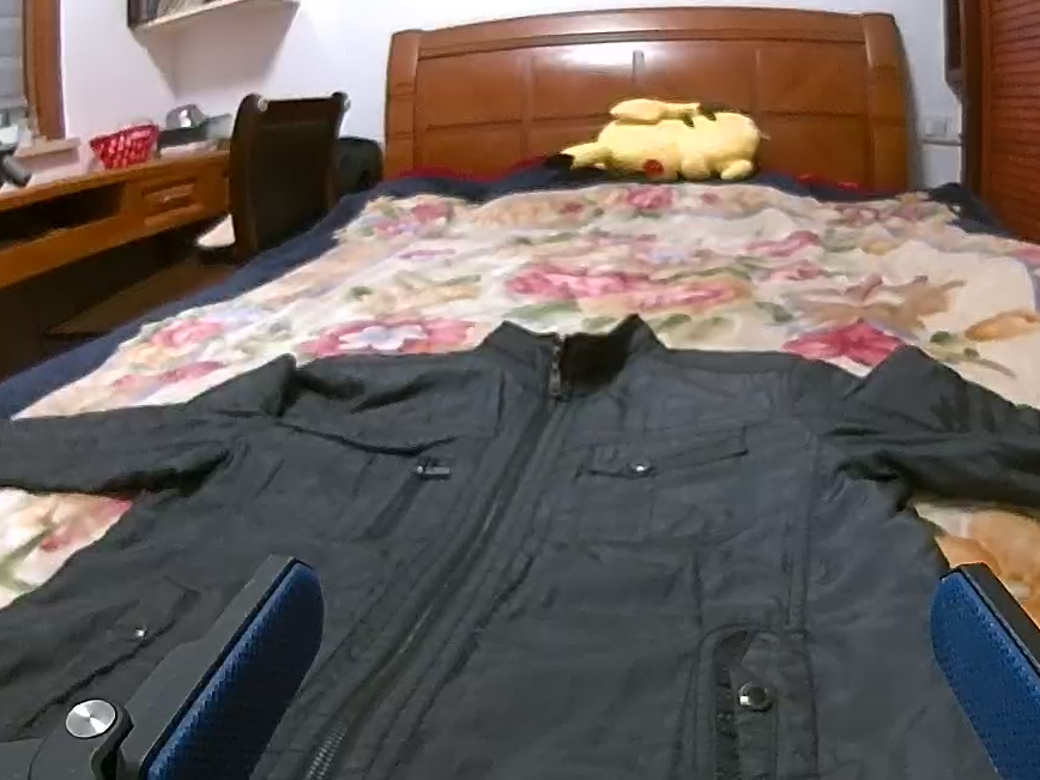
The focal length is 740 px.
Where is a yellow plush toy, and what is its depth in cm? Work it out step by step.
Location: (661, 139)
Edge pixels: (600, 132), (756, 147)
Size in pixels = √((756 - 600)² + (147 - 132)²) = 157 px
Actual size ≈ 38.5 cm
Distance = focal length × actual size / size in pixels = 740 × 38.5 / 157 = 181.5 cm
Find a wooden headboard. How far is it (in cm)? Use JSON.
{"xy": [476, 96], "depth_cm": 196.1}
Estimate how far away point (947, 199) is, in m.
1.60
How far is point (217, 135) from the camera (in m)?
2.12
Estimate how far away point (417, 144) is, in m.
1.99
